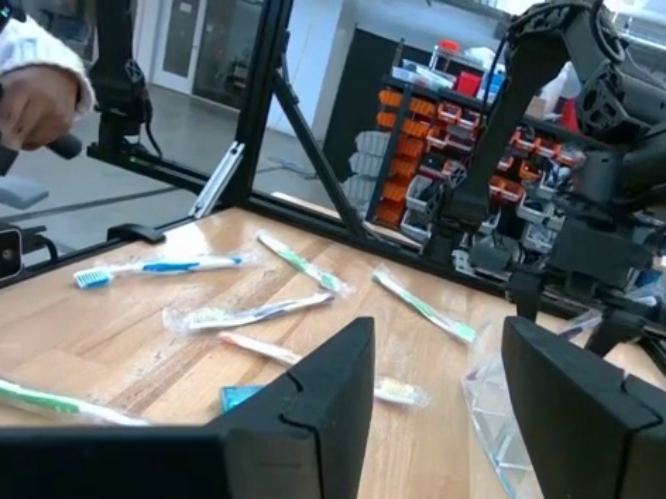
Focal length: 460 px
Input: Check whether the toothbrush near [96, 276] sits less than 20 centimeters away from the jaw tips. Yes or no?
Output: No.
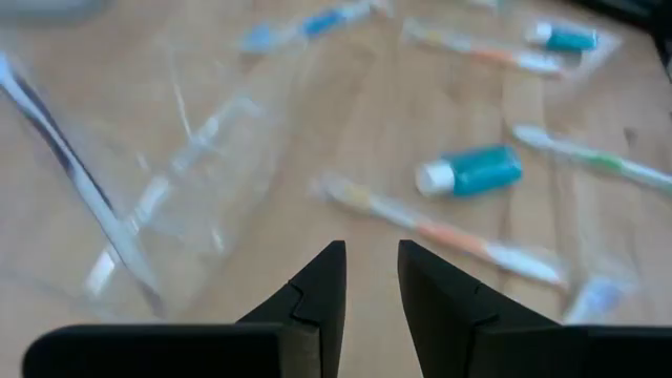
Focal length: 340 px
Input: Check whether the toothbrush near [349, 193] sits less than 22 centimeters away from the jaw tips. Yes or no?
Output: Yes.
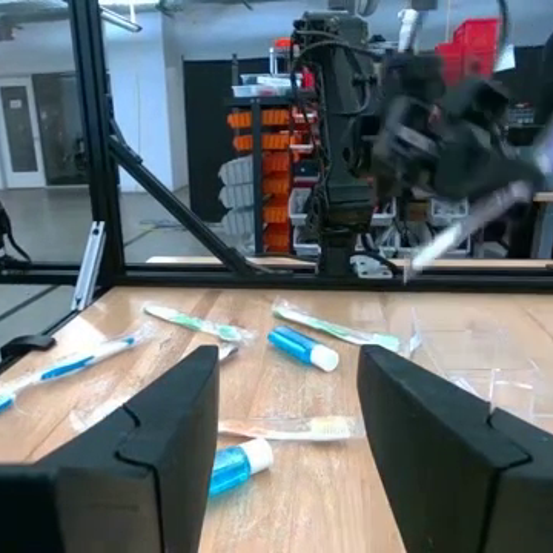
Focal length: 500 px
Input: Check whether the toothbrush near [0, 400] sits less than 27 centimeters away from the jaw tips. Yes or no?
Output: No.
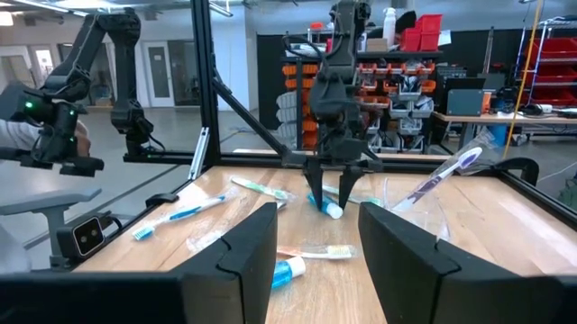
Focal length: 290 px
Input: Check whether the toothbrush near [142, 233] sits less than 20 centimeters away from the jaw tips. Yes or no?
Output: No.
